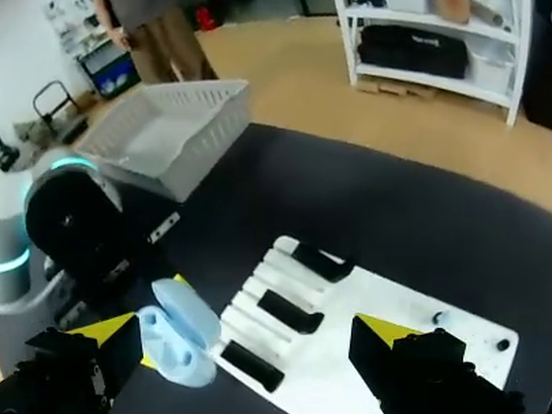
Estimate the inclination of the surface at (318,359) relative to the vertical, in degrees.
90

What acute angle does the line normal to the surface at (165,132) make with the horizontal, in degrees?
88

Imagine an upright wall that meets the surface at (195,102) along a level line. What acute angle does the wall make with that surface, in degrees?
15

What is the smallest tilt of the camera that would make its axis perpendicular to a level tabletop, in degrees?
41

